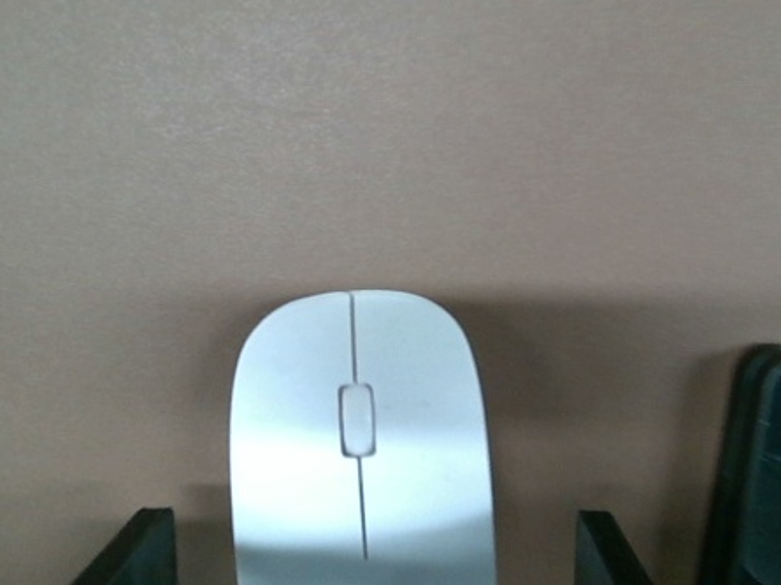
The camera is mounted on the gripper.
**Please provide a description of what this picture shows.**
A white computer mouse lies on a plain brownish surface between two dark gripper fingertips, with part of a dark, rounded-corner object visible at the right edge.

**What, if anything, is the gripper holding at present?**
The gripper does not appear to be holding anything.

**Find the left/right offset of the white mouse located at (358, 492) relative to the tips of the gripper. Measure in millimeters. A rough figure will do.**
left by 3

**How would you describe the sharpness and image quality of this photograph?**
Slightly soft and grainy

